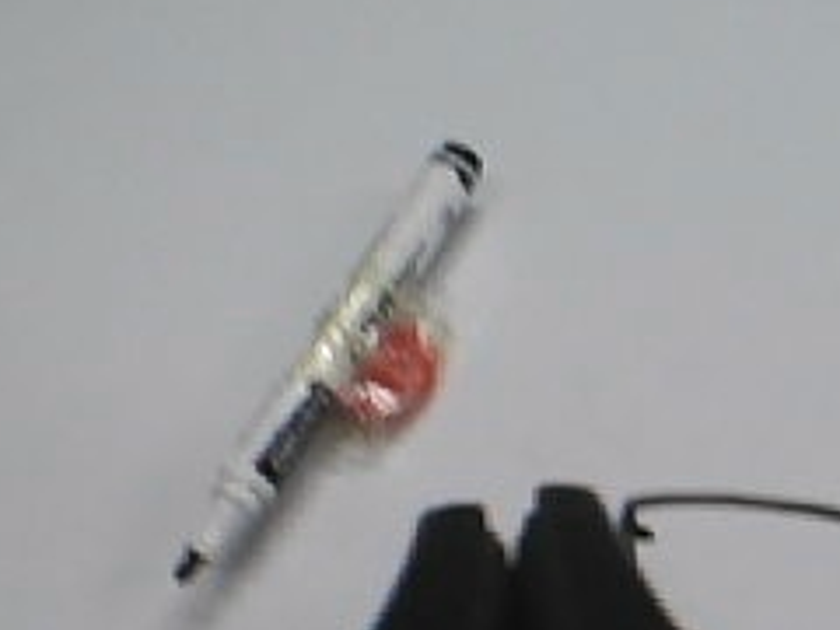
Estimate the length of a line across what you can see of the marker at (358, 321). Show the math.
Actual size ≈ 13.5 cm
Endpoints: (187, 579), (473, 151)
Size in the image = √((473 − 187)² + (579 − 151)²) = 515 px
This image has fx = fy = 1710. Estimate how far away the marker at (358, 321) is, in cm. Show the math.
Depth = focal length × actual size ÷ size in the image = 1710 × 13.5 ÷ 515 = 44.8 cm
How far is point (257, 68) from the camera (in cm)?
55.5
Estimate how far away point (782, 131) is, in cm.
45.7
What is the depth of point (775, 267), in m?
0.428
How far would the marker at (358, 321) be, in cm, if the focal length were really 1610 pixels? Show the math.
Depth = focal length × actual size ÷ size in the image = 1610 × 13.5 ÷ 515 = 42.2 cm
